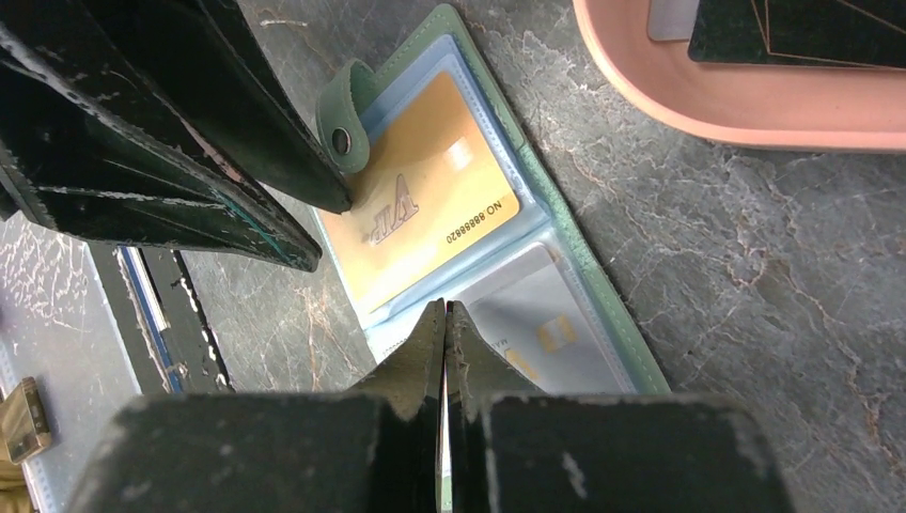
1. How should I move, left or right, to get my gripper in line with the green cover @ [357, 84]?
Left
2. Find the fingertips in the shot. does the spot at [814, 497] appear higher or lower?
Lower
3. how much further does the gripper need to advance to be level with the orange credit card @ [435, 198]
3.5 cm
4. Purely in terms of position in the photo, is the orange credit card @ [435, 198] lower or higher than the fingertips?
Higher
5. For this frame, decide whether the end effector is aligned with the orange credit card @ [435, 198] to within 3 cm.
Yes
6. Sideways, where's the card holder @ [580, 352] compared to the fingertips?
Right: 4.0 cm
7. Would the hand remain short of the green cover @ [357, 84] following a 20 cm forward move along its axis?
No
